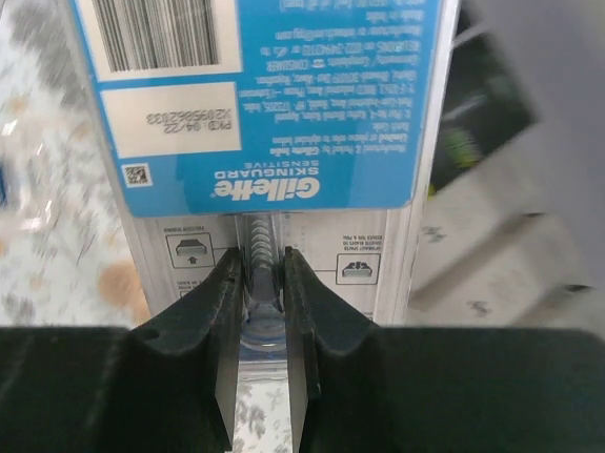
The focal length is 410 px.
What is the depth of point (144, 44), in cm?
10.1
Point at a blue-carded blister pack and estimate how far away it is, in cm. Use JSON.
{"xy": [260, 75], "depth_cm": 10.4}
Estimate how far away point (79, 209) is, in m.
0.393
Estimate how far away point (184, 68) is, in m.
0.104
